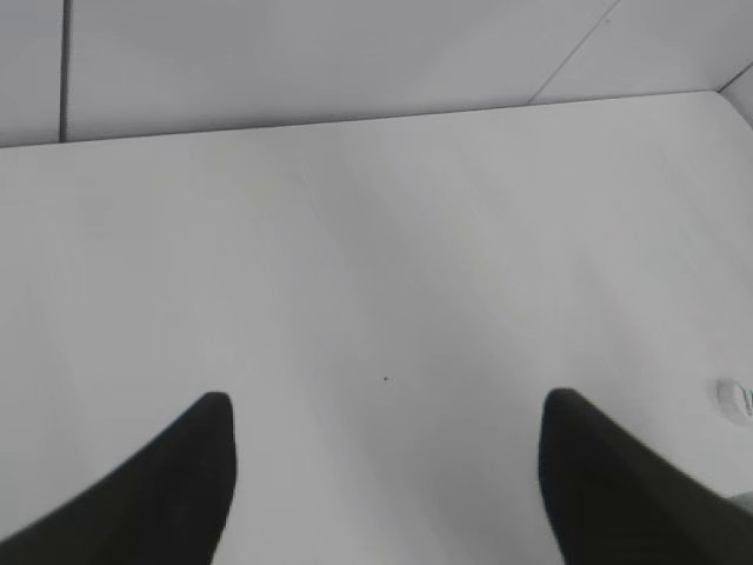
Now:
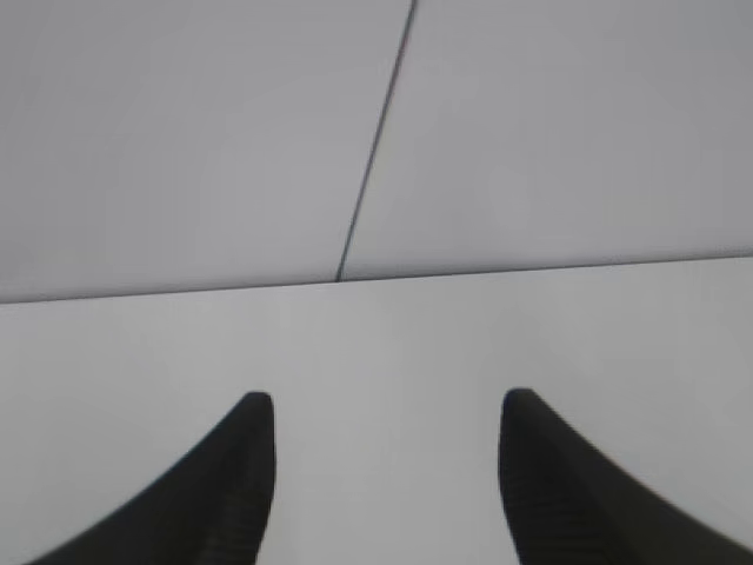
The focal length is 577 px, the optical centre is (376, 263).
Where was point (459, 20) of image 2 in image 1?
out of view
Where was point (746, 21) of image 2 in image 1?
out of view
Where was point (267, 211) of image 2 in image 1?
out of view
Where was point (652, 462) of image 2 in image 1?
[451, 308]
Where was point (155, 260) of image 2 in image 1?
out of view
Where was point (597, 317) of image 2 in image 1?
[395, 172]
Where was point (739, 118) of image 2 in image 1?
out of view
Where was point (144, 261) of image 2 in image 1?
out of view
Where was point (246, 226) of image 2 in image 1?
out of view
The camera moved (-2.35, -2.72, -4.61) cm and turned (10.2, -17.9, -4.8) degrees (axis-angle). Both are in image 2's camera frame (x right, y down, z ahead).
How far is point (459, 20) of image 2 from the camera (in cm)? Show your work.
In image 1: out of view, so can't triangulate
Depth by eye ≈ 27.9 cm
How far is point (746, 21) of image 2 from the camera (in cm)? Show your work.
In image 1: out of view, so can't triangulate
Depth by eye ≈ 32.1 cm
